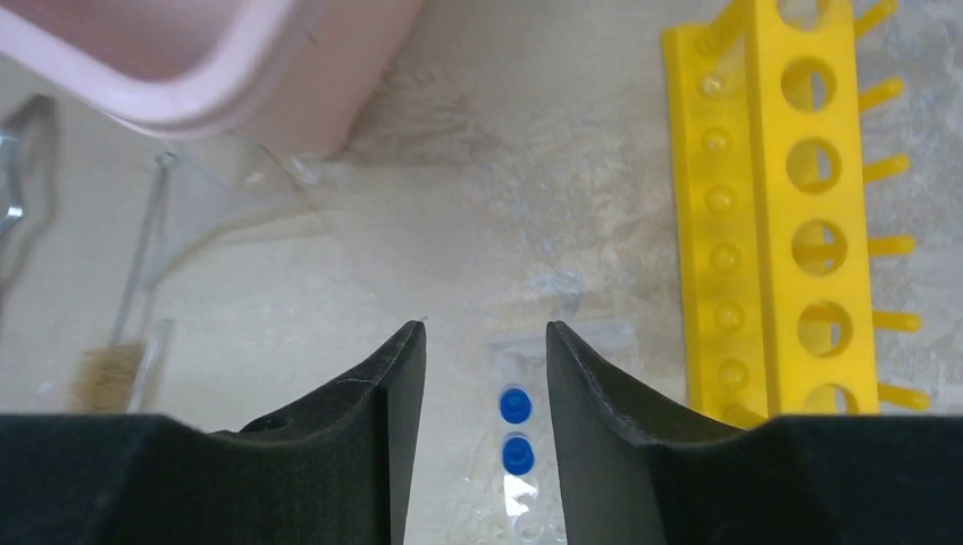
how much distance between gripper fingers and the pink tub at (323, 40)
Report lengths in cm.
Answer: 12.4 centimetres
how much distance between gripper fingers and the brown bristle brush
Report lengths in cm.
Answer: 24.7 centimetres
